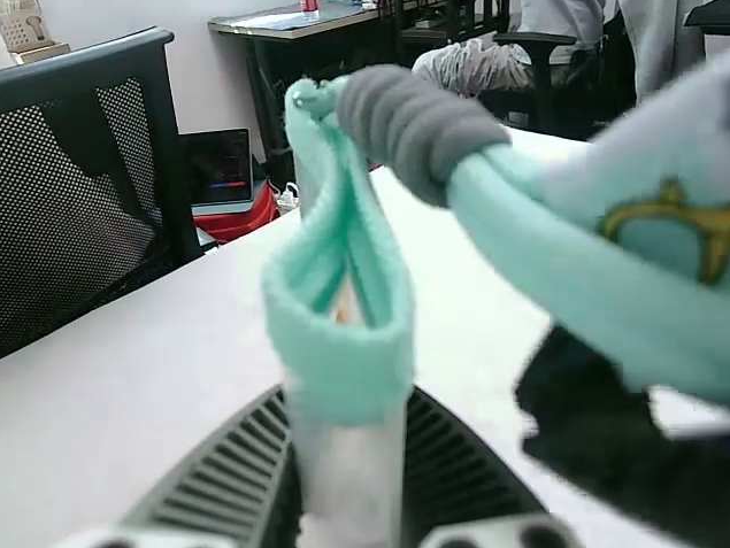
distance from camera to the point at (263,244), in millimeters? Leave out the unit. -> 469
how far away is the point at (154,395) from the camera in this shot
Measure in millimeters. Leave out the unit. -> 341
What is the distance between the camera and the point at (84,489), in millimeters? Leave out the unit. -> 292
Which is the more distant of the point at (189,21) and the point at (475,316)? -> point at (189,21)
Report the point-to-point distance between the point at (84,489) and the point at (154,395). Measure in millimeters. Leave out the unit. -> 67
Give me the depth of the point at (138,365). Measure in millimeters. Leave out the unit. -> 366
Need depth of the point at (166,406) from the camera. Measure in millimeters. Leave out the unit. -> 333
